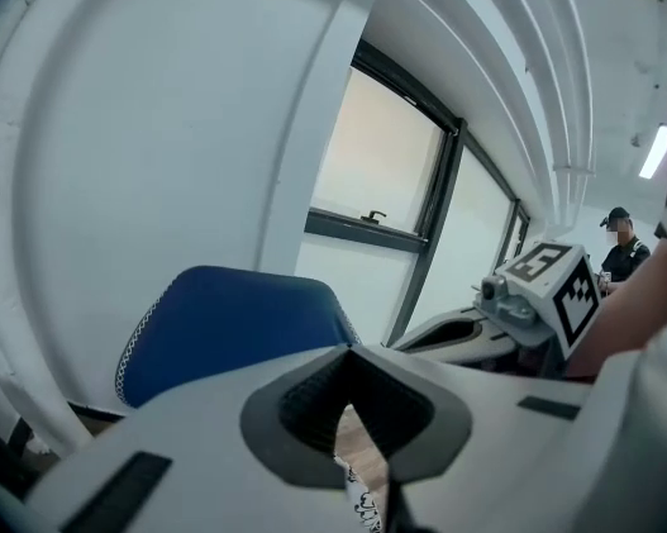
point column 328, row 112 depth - 38cm
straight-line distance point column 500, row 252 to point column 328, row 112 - 248cm
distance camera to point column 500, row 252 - 182cm
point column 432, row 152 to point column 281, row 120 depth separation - 57cm
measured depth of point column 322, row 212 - 77cm
